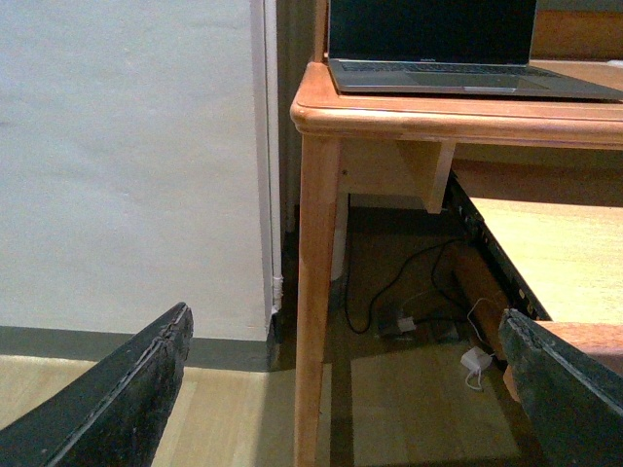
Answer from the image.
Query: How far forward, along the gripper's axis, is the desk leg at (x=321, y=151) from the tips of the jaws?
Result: About 27.8 cm.
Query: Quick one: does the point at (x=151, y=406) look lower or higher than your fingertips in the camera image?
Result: Lower.
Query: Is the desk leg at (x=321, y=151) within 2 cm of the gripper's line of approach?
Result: No.
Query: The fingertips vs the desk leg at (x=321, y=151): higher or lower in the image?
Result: Lower.
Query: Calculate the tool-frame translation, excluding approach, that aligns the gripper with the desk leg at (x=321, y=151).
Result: Right 0.2 cm, down 4.1 cm.
